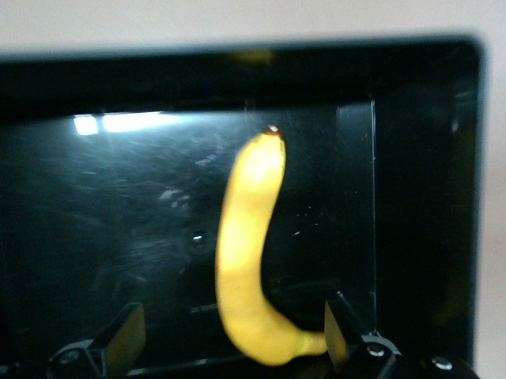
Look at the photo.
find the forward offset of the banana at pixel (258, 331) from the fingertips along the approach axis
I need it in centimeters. 6.1
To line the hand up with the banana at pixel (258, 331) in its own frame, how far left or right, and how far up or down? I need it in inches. 0.5 right and 1.9 down
